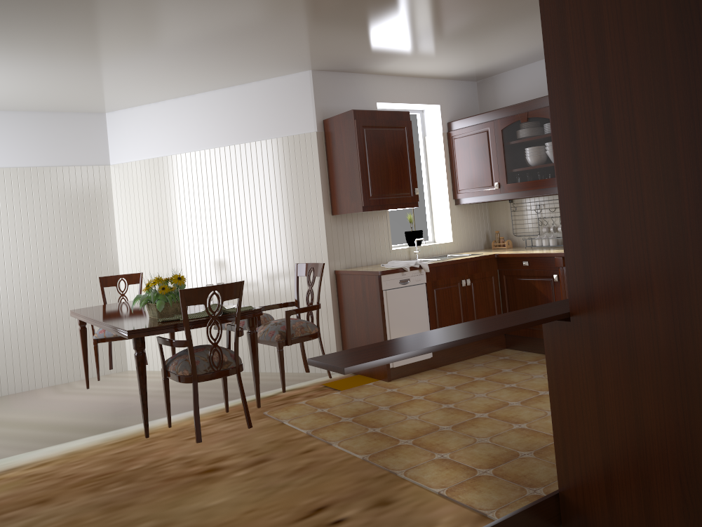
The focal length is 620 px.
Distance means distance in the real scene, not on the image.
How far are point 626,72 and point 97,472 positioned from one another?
124 inches

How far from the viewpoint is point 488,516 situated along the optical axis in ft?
8.19

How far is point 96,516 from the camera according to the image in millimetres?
2838

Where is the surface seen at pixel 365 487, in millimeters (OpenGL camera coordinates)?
(63, -1001, -2877)

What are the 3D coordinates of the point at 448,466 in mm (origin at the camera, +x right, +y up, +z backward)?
(457, -946, -2997)

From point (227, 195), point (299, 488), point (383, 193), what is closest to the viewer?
point (299, 488)

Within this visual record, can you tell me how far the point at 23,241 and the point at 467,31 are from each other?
13.6ft

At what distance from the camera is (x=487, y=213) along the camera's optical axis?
6009 mm

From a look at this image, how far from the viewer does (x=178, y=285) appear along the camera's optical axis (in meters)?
3.49

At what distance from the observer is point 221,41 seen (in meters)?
3.95

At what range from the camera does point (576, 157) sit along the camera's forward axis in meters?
2.08

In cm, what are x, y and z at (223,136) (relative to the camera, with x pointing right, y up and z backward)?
(-111, 110, -530)

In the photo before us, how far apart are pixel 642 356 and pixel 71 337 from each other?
506 cm

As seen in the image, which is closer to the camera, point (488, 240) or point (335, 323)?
point (335, 323)

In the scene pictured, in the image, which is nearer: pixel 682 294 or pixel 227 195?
pixel 682 294

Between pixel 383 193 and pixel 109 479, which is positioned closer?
pixel 109 479

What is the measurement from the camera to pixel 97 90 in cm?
492

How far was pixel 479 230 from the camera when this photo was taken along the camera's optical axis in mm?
5948

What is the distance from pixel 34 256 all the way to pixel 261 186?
2150 mm

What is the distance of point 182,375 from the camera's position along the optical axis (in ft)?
10.2

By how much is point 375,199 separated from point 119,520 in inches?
109

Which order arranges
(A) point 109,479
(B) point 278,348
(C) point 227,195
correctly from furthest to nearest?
(C) point 227,195
(B) point 278,348
(A) point 109,479

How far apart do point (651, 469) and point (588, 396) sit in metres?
0.28
